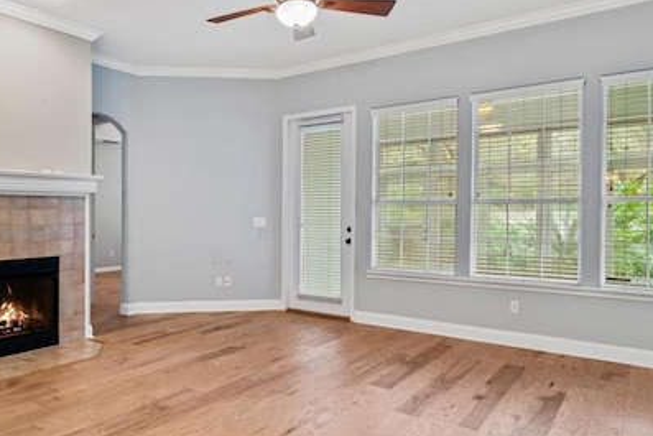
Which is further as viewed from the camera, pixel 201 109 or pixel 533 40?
pixel 201 109

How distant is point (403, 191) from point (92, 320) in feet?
12.1

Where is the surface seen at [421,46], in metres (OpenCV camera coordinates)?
(0.92, -1.72, 5.16)

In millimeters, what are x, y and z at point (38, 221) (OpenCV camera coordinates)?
(-2518, 29, 3986)

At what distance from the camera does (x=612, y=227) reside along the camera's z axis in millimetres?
4481

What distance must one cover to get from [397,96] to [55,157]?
345cm

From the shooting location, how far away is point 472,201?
196 inches

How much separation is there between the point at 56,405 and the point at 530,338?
154 inches

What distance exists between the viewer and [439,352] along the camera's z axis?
4.50 m

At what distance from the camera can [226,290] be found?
19.3ft

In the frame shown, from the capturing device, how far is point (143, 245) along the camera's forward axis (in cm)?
554

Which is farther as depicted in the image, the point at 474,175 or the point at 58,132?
the point at 474,175

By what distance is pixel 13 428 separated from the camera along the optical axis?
8.38 ft

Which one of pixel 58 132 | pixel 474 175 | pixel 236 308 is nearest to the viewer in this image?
pixel 58 132

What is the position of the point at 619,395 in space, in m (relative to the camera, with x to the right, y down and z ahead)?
(1.91, 1.18, 3.67)

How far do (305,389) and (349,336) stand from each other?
1.54m

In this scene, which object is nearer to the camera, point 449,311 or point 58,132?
point 58,132

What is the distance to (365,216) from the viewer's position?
552 centimetres

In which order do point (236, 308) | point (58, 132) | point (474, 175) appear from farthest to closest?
point (236, 308) > point (474, 175) > point (58, 132)

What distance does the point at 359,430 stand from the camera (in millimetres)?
2850

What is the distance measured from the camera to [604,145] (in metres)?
4.47

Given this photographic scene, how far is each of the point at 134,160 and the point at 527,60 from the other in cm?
415

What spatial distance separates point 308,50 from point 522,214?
2.68 metres
